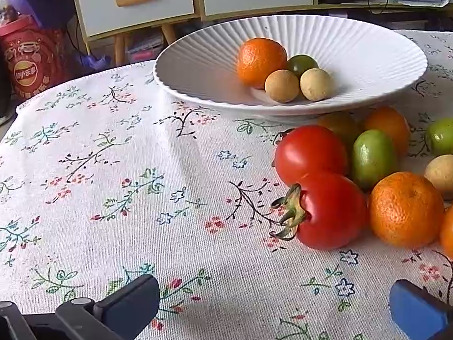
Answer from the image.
Is the horizontal gap from the tomatoes to the left edge bigger than half the image width?
1: no
2: yes
Answer: 2
With pixel columns counted from the left edge, is the centre column minus the tomatoes's column negative or positive?
1: positive
2: negative
Answer: 2
